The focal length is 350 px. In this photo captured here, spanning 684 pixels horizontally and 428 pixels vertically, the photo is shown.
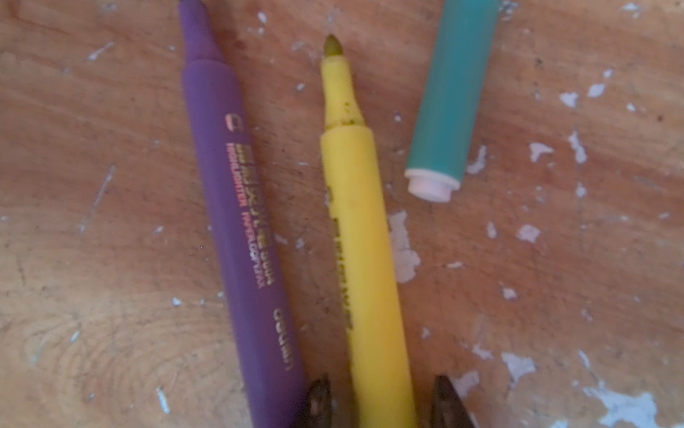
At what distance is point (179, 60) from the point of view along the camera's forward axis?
111 millimetres

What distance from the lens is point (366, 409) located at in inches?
3.53

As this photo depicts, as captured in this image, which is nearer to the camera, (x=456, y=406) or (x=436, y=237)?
(x=456, y=406)

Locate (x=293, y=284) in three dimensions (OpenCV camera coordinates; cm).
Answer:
(-1.4, 1.9, 10.5)

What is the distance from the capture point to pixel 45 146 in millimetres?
116

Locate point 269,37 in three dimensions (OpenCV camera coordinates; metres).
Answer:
(-0.022, -0.051, 0.107)

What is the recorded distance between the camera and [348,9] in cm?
10.4

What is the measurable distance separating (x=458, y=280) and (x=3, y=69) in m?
0.154

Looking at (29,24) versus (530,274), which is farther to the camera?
(29,24)

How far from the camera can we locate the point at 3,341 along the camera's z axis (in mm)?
116

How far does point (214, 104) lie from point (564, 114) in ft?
0.326

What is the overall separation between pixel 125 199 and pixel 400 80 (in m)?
0.090

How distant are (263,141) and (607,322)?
0.111m

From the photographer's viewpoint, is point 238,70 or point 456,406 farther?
point 238,70

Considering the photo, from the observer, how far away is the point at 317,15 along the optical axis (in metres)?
0.105

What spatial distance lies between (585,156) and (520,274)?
0.037 metres

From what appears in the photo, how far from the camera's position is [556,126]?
0.095 meters

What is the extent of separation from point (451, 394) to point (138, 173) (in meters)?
0.107

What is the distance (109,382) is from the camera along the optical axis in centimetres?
11.1

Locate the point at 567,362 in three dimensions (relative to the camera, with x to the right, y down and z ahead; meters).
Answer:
(0.064, 0.039, 0.094)

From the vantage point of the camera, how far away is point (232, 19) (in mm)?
109
